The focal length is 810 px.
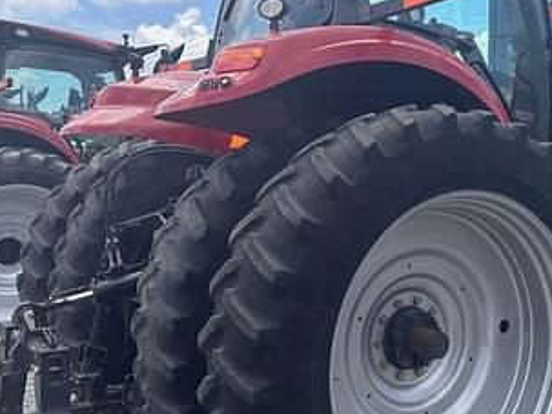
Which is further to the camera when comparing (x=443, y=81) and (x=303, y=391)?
(x=443, y=81)

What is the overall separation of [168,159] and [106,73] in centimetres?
510

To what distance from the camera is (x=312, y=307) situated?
2158 millimetres

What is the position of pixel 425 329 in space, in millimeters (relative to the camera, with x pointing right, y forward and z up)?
(482, 2577, -395)

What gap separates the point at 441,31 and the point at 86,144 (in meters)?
4.91

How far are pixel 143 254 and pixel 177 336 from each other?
39.6 inches

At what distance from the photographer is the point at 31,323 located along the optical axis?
9.66 feet

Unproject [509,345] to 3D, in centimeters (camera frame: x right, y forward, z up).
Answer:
(83, 281, -50)

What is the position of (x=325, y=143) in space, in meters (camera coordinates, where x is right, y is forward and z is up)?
(0.14, 2.34, 0.19)

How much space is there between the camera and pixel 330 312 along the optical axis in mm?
2191

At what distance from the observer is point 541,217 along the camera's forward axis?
8.60 feet

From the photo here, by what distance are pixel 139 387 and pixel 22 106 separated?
6.05 meters

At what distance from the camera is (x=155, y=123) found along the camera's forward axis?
3.14 m

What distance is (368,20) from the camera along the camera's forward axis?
308 centimetres

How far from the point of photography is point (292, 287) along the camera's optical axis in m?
2.15

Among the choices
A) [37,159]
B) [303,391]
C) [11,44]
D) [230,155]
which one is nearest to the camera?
[303,391]

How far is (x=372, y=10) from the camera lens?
3.07 m

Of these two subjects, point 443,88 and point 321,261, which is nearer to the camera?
point 321,261

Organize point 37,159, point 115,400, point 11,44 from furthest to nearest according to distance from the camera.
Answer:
point 11,44 → point 37,159 → point 115,400

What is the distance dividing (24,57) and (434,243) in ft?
21.3

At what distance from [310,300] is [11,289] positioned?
5232mm

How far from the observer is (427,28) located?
128 inches

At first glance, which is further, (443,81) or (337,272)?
(443,81)
